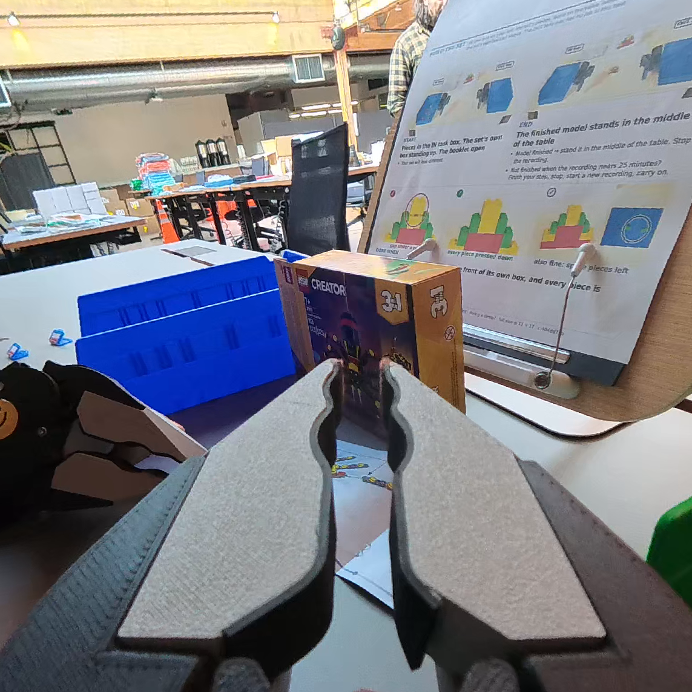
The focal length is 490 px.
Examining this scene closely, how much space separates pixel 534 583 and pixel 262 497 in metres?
0.046

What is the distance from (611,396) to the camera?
0.297m

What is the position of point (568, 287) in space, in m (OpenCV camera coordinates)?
(0.151, -0.036, 0.330)

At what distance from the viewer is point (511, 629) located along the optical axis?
0.059 meters

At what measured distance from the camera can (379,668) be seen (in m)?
0.215

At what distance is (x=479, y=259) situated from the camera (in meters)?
0.398

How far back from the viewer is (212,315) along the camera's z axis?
49.6 centimetres

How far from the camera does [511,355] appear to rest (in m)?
0.352

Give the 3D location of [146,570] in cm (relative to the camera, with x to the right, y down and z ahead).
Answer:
(-2.9, 3.4, 7.0)

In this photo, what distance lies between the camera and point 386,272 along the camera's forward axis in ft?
1.155

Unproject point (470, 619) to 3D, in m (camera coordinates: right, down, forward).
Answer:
(0.017, 0.037, 0.061)

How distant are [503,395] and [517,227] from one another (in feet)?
0.489

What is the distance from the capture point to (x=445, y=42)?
480mm

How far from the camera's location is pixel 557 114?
366 mm
